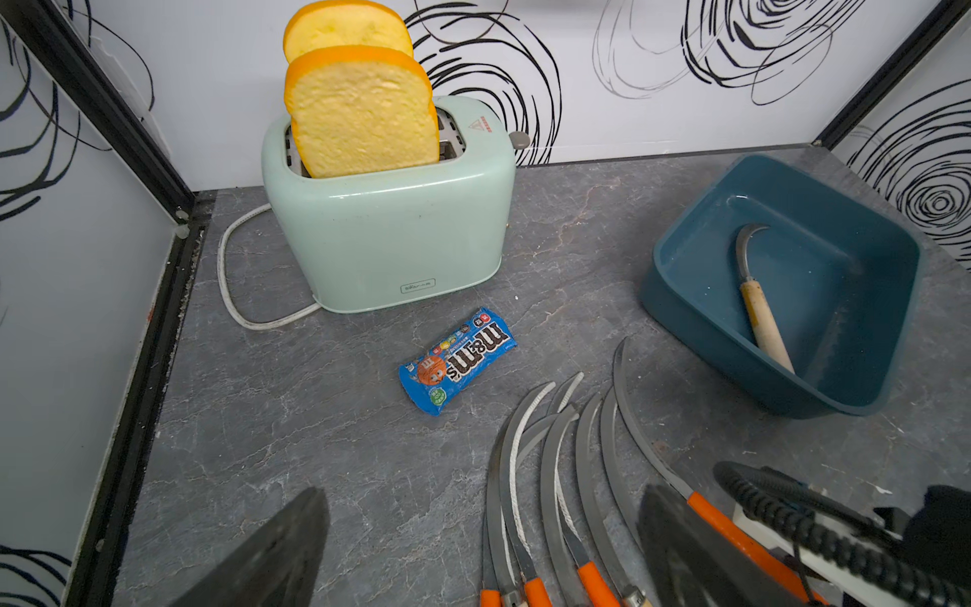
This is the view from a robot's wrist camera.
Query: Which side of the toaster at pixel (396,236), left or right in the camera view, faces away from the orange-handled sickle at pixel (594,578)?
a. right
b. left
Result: b
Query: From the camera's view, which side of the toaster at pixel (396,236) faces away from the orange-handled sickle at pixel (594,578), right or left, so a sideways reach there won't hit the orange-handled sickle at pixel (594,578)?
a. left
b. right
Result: a
